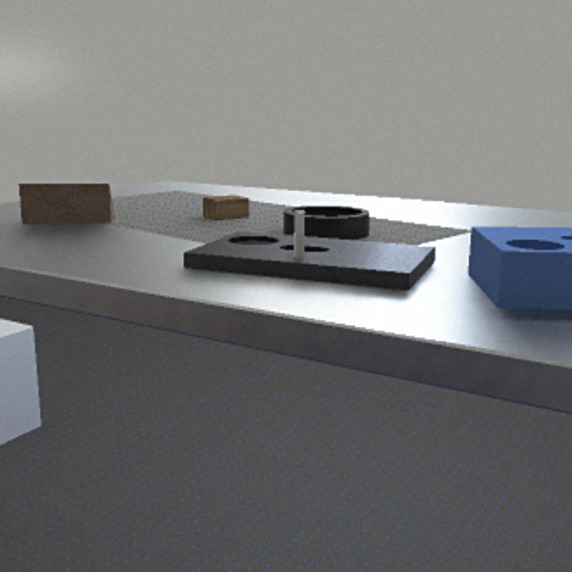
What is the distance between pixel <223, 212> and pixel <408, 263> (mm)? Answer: 341 mm.
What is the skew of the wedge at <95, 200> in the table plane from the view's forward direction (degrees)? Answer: 84°.
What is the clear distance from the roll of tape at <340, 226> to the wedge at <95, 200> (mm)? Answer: 204 mm.
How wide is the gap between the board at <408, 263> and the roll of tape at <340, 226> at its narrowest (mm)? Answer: 54 mm.
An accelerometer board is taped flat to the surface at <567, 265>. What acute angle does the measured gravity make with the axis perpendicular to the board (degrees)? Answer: 90°.
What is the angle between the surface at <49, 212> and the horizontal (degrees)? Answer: 90°.
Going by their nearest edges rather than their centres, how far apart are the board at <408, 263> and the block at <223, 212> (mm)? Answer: 153 mm.
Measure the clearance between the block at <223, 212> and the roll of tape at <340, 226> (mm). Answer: 89 mm.
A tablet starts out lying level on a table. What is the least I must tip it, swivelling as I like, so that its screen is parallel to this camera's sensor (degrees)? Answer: 76°.
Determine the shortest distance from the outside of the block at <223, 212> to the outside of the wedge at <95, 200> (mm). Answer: 106 mm.
